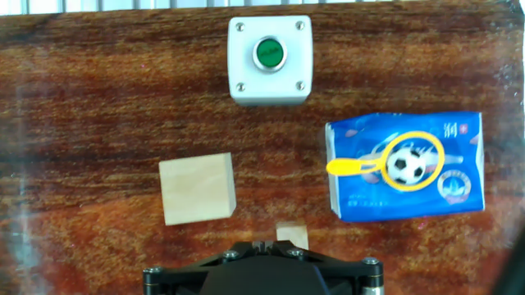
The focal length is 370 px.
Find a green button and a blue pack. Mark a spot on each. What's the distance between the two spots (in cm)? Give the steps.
Green button: pixel (271, 52), depth ≈ 31.9 cm
Blue pack: pixel (423, 183), depth ≈ 36.4 cm
Offset in the image plane ≈ 19.0 cm
Depth offset = 36.4 − 31.9 = 4.5 cm
Total distance = √(offset in the image plane² + depth offset²) = √(19.0² + 4.5²) = 19.5 cm
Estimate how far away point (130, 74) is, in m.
0.405
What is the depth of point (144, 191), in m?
0.407
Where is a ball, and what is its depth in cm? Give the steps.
Pixel: (405, 161)
Opposite edges: (406, 147), (406, 183)
Size in the image = 183 − 147 = 36 px
Physical size ≈ 3.6 cm
Distance = focal length × physical size / size in the image = 370 × 3.6 / 36 = 37.0 cm
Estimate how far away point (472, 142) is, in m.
0.362
